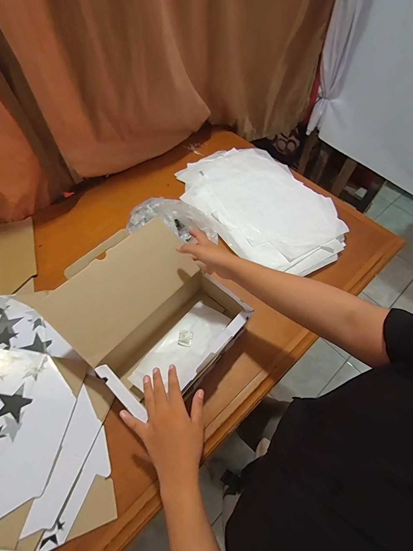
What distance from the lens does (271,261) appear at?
68.5cm

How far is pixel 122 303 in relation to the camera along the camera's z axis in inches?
20.45

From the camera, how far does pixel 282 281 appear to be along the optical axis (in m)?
0.42

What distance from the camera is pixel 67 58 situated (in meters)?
0.60

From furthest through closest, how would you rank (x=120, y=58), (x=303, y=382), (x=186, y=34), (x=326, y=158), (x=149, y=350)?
(x=326, y=158) → (x=303, y=382) → (x=186, y=34) → (x=120, y=58) → (x=149, y=350)

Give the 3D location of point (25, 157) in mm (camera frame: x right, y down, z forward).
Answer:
(-445, -290, 654)

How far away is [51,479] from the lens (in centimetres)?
45.4

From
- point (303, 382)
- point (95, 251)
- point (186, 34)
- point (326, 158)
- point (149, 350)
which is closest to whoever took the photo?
point (95, 251)

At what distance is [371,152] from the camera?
1.00m

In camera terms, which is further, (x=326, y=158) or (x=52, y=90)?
(x=326, y=158)

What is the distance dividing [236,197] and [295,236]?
0.21 metres

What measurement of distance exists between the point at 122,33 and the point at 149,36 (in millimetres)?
61

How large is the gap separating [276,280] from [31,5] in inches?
26.99

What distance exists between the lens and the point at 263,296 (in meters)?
0.45

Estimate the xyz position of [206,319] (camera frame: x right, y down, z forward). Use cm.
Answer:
(0.0, 9.9, 59.3)

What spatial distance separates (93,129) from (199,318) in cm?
60.2

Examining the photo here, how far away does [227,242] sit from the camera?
2.374 ft

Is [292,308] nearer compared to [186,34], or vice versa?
[292,308]

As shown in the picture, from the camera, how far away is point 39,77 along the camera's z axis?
0.58 m

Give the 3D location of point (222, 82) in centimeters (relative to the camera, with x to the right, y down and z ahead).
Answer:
(5.4, -64.6, 89.5)

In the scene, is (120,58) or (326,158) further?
(326,158)

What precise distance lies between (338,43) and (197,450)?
119.7cm

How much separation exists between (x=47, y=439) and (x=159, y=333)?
268 mm
